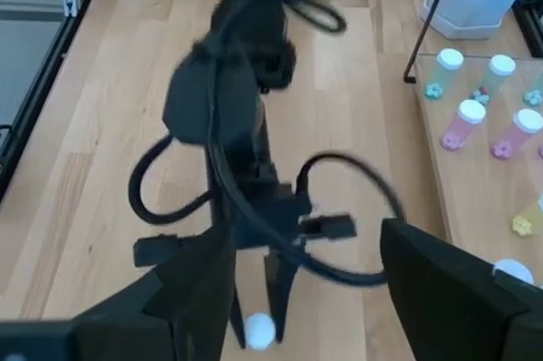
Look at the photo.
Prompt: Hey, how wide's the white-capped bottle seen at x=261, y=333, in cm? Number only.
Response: 2.5

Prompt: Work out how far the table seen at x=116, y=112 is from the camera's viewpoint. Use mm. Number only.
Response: 537

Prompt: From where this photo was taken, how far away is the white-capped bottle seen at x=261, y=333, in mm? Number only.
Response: 326

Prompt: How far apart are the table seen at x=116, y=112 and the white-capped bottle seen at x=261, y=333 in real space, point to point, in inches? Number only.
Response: 14.3

